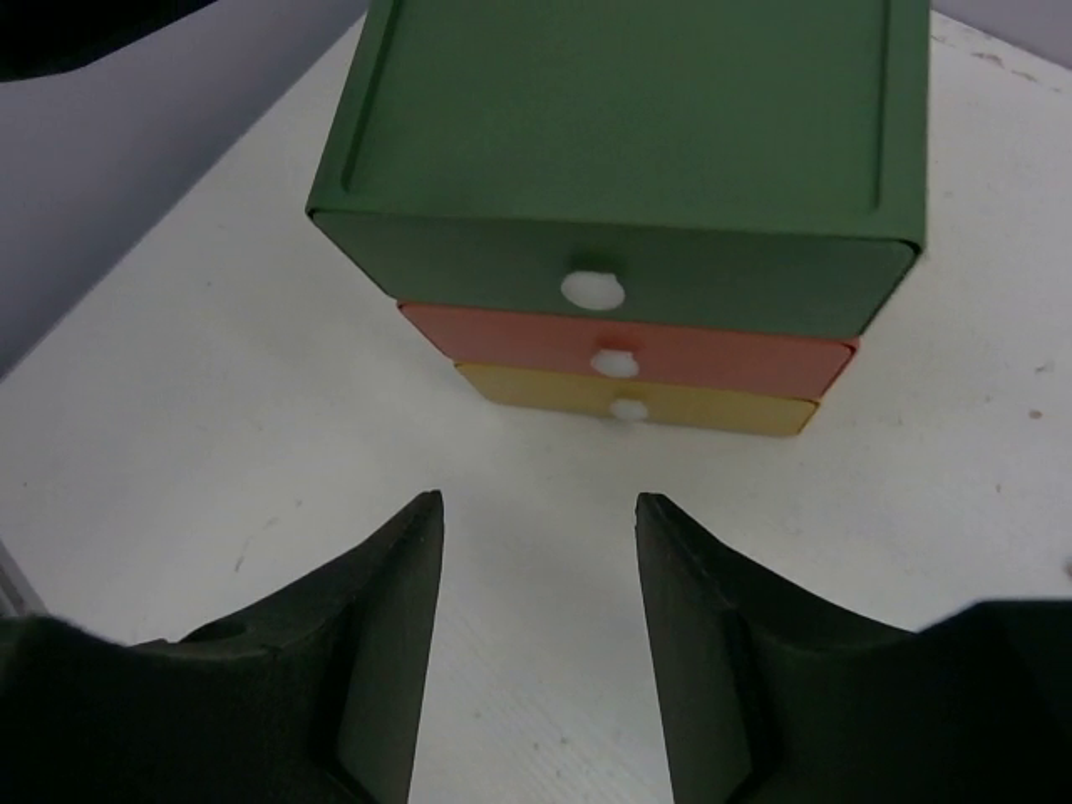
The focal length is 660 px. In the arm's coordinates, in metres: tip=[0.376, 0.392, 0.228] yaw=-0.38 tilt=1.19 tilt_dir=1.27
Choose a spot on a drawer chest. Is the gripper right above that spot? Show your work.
Drawer chest: pixel (637, 151)
Spot straight below the gripper: (621, 587)
Offset right in the picture ≈ 0.028 m
Offset up in the picture ≈ 0.109 m
Picture right, in the arm's axes = (cos(yaw), sin(yaw)) = (cos(-0.38), sin(-0.38)) = (0.929, -0.371)
Picture up, in the arm's axes = (-sin(yaw), cos(yaw)) = (0.371, 0.929)
Move = offset right × picture right + offset up × picture up = 0.028 × (0.929, -0.371) + 0.109 × (0.371, 0.929) = (0.066, 0.091) m
New position = tip + move = (0.376, 0.392) + (0.066, 0.091) = (0.442, 0.483) m
Length of the move = √(0.066² + 0.091²) = 0.112 m
Lined up (within 0.02 m)? 0.112 ≥ 0.02, so no
